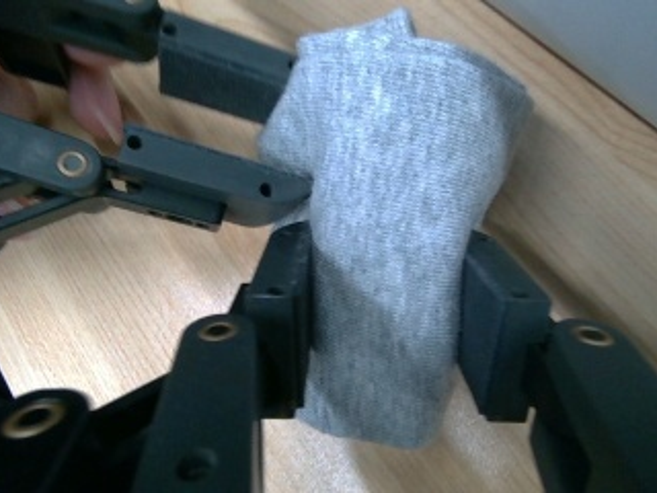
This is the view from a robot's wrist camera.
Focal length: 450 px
Input: Find the distance between pixel [526, 352] and pixel [290, 409]. Measure in m. Roughly is fine.
Output: 0.04 metres.
Input: Give the depth of pixel [290, 409] relative to the camera. Measure in m. Roughly is fine.
Output: 0.07 metres.
Input: How far apart, point to point, are pixel [582, 48] and pixel [633, 31], in m? Roughly is fine.
Output: 0.02 metres.
Input: What's the depth of pixel [237, 56] in this frame, in m? Roughly is fine.
Output: 0.10 metres.
Input: From where the camera is, is pixel [411, 183] the more distant one compared to pixel [532, 175]? (Y/N)
Output: N.
Input: Guess how far pixel [633, 31] is from the lens. Measure in m. Roughly is fine.
Output: 0.08 metres.
